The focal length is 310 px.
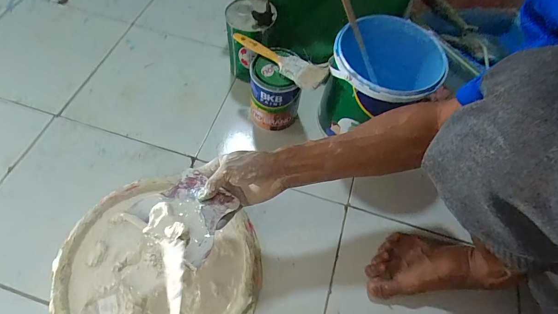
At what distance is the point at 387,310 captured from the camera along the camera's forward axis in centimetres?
49.3

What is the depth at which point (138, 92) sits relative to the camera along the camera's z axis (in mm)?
686

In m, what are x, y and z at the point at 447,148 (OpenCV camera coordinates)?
(0.129, -0.006, 0.243)

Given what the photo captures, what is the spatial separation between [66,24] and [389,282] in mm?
909

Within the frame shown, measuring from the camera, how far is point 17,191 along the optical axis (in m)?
0.546

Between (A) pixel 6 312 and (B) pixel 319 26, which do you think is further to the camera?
(B) pixel 319 26

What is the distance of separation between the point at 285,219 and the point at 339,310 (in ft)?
0.544

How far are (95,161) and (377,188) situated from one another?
0.526 m

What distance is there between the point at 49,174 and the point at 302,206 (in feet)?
1.531

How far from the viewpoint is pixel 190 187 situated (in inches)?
17.07

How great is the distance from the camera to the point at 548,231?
0.215 metres

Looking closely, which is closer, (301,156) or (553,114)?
(553,114)

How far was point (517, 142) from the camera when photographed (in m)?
0.191

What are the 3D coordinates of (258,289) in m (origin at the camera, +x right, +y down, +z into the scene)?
(-0.032, 0.204, 0.481)

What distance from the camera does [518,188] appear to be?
0.657 feet

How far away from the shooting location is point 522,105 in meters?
0.189

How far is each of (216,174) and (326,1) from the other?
50.8 cm

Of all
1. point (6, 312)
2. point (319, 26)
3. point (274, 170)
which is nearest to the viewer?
point (274, 170)

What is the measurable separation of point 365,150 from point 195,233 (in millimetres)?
245

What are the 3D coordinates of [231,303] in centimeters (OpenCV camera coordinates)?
(-7.1, 21.8, 46.4)

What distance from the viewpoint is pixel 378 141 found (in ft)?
1.373

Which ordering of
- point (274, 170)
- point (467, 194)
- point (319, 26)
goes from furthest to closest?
point (319, 26) → point (274, 170) → point (467, 194)
